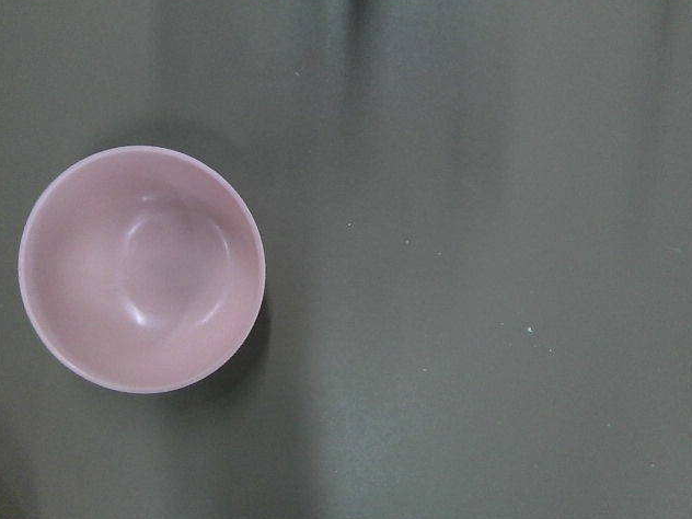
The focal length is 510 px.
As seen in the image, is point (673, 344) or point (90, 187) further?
point (673, 344)

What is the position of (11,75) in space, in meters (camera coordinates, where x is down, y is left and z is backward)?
(-0.119, 0.215, -0.324)

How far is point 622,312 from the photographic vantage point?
32.9cm

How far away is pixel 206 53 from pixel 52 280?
0.550ft

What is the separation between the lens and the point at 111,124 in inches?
12.82

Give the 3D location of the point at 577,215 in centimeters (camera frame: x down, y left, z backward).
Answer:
(-2.9, -15.0, -32.7)

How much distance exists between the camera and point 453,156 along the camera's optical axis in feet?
1.069

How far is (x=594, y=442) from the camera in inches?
13.02

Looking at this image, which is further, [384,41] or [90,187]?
[384,41]

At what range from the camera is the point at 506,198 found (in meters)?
0.327

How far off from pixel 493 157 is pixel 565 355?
5.40 inches

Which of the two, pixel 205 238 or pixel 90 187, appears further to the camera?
pixel 205 238

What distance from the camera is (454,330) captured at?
1.079 feet

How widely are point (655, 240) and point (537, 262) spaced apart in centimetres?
7.8

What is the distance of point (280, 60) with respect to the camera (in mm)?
324

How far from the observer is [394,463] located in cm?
33.0

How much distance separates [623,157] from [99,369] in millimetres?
343

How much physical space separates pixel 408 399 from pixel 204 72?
24.8 cm

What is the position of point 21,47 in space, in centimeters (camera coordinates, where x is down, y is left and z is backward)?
(-13.6, 20.8, -32.3)

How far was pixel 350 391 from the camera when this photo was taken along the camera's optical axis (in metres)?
0.329

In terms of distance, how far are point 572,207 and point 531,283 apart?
0.181 ft
